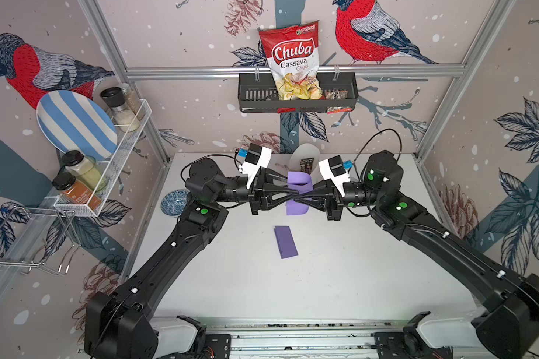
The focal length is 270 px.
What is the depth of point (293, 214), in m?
0.645
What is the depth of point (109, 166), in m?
0.714
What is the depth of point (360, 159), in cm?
55.4
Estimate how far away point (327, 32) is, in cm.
88.4
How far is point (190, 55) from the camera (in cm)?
92.2
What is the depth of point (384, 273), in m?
0.882
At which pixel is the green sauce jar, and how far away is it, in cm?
(96, 182), 67.4 cm
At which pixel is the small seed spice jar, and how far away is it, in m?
(131, 101), 0.863 m
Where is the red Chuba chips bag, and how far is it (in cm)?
(292, 51), 81.0 cm
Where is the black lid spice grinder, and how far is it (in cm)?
(115, 97), 79.6 cm
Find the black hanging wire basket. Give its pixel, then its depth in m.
(340, 92), 0.925 m
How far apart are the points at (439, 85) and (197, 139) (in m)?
1.026
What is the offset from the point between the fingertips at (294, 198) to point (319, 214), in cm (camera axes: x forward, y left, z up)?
0.4, -6.0, -3.7
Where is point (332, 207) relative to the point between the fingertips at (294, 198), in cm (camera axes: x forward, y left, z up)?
-0.8, -8.8, -1.9
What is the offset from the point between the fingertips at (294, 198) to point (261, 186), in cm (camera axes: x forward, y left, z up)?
-6.3, 7.0, 2.9
